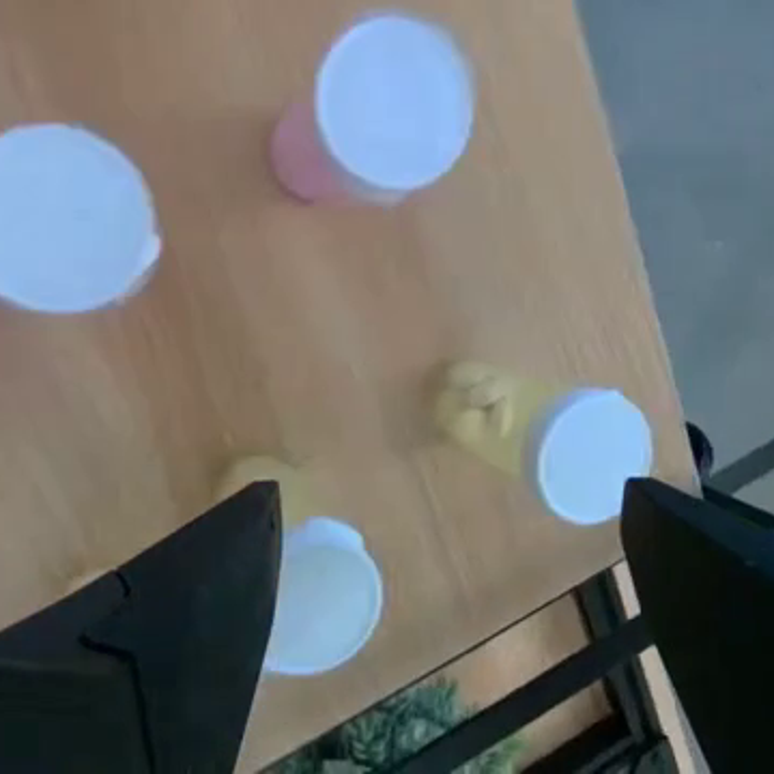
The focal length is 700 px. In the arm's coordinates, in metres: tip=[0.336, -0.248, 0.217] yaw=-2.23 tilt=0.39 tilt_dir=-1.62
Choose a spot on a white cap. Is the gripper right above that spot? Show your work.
White cap: at (54, 226)
Spot straight below the gripper: (343, 423)
Gap right in the picture ≈ -0.057 m
Gap up in the picture ≈ 0.043 m
Picture right, in the arm's axes = (cos(yaw), sin(yaw)) = (cos(-2.23), sin(-2.23)) = (-0.612, -0.790)
Picture up, in the arm's axes = (-sin(yaw), cos(yaw)) = (0.790, -0.612)
Move = gap right × picture right + gap up × picture up = -0.057 × (-0.612, -0.790) + 0.043 × (0.790, -0.612) = (0.069, 0.019) m
New position = tip + move = (0.336, -0.248) + (0.069, 0.019) = (0.405, -0.229) m
Distance to move = √(0.069² + 0.019²) = 0.072 m
Lined up (within 0.02 m)? 0.072 ≥ 0.02, so no
